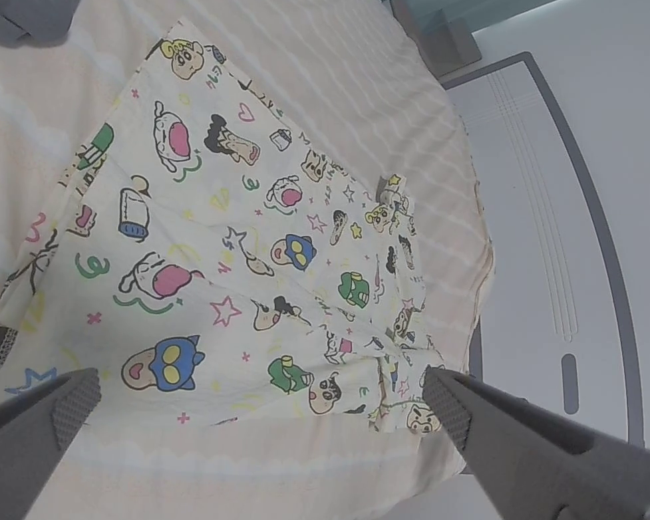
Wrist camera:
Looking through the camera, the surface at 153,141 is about 22 cm away.
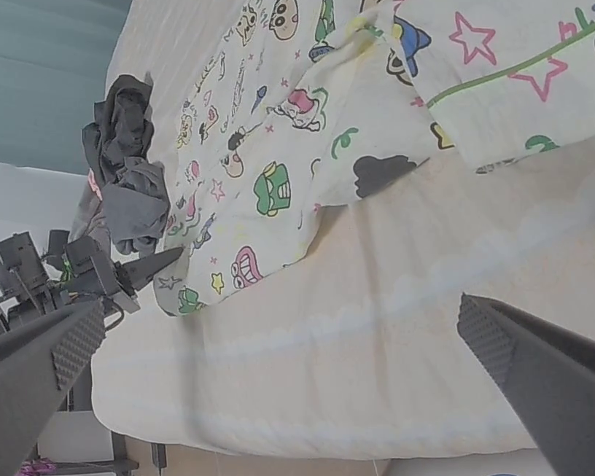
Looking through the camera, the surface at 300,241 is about 28 cm away.
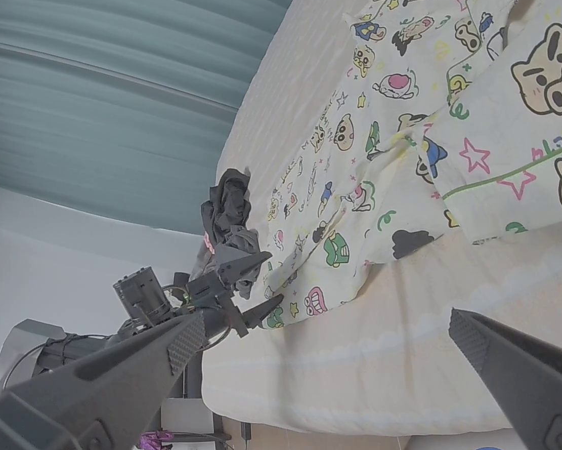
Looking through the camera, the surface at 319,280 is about 34 cm away.
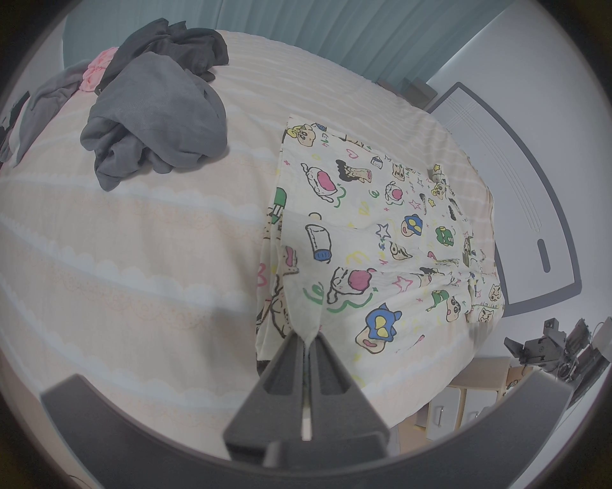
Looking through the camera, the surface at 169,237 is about 11 cm away.
